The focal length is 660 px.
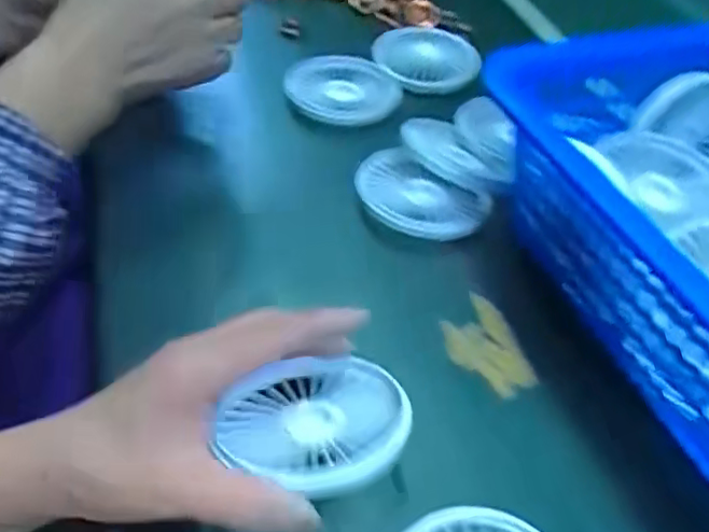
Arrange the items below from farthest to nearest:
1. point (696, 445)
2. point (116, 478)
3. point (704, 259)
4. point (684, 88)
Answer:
point (684, 88) → point (704, 259) → point (696, 445) → point (116, 478)

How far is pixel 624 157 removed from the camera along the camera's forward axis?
1.424 feet

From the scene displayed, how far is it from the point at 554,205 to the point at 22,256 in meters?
0.32

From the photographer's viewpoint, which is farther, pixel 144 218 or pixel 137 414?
pixel 144 218

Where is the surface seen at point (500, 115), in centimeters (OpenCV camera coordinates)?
(11.4, -11.7, 51.6)

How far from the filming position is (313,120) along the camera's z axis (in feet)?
1.67

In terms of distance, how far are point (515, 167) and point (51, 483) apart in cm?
31.2

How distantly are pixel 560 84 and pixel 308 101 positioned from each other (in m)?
0.19

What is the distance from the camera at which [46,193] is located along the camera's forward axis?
378 mm

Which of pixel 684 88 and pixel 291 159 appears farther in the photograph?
pixel 291 159

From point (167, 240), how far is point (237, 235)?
0.06 metres

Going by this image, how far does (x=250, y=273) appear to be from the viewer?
23.07 inches

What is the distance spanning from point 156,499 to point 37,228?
18.9 centimetres

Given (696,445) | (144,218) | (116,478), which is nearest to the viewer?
(116,478)

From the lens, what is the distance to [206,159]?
0.50m

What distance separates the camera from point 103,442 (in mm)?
264

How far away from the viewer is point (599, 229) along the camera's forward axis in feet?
1.35

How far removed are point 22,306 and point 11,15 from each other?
0.843 feet

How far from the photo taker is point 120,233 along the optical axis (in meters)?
0.53

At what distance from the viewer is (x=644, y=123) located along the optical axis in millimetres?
429

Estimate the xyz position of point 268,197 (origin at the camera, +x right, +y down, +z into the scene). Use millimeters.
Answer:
(-71, -57, 550)

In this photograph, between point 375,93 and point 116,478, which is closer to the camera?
point 116,478

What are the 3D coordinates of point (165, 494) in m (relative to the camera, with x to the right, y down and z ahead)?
(-0.073, 0.089, 0.257)
